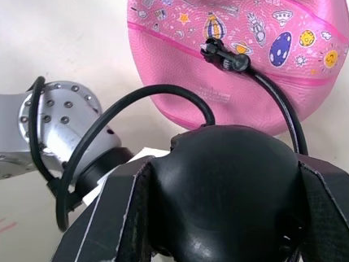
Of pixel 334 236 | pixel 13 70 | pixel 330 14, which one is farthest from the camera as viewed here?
pixel 13 70

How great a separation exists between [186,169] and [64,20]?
0.444m

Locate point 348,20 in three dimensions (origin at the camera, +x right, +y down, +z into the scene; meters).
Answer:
(0.116, -0.073, 0.207)

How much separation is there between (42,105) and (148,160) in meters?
0.157

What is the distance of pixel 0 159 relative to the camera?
222 mm

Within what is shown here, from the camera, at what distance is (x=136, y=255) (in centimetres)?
7.0

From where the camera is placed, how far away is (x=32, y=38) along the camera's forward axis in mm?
447

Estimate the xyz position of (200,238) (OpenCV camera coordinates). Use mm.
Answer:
(6, 26, 74)

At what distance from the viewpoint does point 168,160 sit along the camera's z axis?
0.089m

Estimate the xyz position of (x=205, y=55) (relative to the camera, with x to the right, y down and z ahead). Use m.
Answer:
(0.024, -0.057, 0.243)

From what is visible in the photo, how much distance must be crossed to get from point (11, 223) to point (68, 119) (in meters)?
0.128

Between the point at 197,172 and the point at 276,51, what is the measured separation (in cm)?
17.4

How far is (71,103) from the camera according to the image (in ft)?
0.753

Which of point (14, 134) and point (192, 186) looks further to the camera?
point (14, 134)

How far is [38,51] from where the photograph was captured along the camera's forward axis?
1.404 feet

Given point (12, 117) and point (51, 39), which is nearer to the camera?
point (12, 117)

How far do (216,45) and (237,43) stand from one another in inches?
0.71

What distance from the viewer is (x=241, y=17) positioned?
237mm

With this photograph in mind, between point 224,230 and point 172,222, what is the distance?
0.044ft

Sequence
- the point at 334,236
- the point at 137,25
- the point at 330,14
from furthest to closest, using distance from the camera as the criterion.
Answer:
1. the point at 137,25
2. the point at 330,14
3. the point at 334,236

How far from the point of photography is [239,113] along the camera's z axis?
24.4 centimetres

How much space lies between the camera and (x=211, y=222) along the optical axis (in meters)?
0.075

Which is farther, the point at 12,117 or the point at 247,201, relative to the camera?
the point at 12,117
